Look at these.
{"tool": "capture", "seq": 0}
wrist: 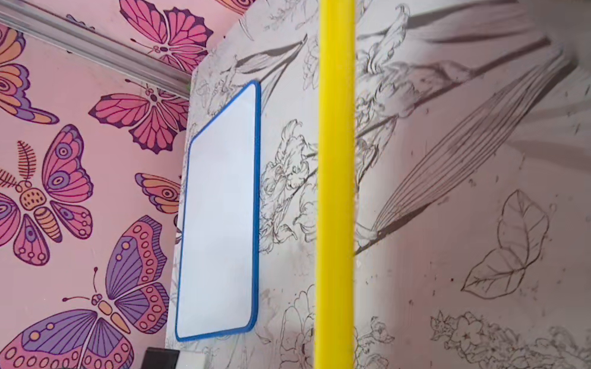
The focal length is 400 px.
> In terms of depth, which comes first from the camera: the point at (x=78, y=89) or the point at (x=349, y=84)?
The point at (x=349, y=84) is closest.
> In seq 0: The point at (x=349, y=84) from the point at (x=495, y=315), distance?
About 21 centimetres.
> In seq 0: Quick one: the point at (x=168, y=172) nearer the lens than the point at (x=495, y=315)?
No
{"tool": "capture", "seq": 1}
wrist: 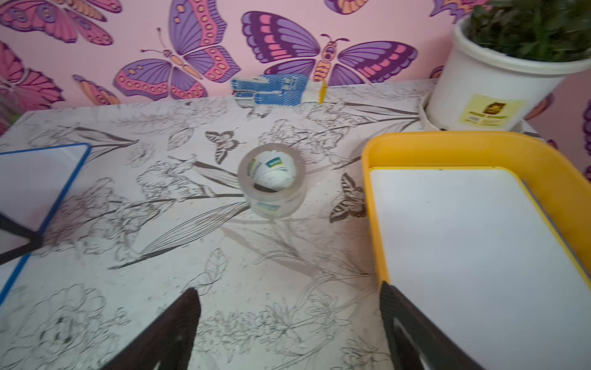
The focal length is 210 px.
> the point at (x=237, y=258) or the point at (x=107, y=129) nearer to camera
The point at (x=237, y=258) is nearer the lens.
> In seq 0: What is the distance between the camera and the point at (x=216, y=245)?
Around 53 centimetres.
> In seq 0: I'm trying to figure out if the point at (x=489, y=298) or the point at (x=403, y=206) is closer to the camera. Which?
The point at (x=489, y=298) is closer.
